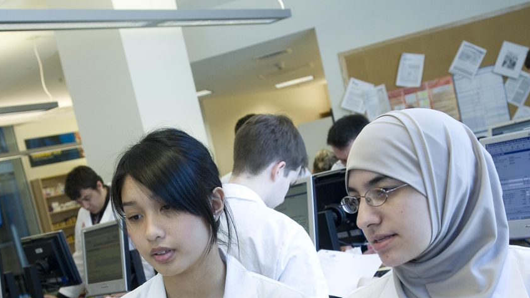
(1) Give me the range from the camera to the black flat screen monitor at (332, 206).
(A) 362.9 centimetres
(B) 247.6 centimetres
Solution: (A)
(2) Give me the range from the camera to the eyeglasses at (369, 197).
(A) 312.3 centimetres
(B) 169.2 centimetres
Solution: (B)
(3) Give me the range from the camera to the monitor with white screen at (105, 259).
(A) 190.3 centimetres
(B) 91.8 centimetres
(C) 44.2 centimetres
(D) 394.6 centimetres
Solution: (D)
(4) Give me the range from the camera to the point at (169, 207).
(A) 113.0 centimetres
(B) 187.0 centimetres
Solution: (B)
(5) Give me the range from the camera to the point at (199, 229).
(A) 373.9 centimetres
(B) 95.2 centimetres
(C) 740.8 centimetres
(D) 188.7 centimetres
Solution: (D)
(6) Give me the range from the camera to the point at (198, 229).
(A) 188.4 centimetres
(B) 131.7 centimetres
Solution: (A)
